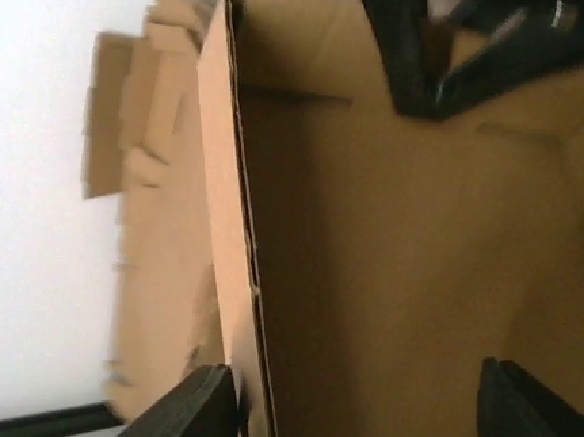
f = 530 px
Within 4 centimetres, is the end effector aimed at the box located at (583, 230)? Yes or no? No.
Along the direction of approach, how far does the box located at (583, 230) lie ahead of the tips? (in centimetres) 8.4 centimetres.
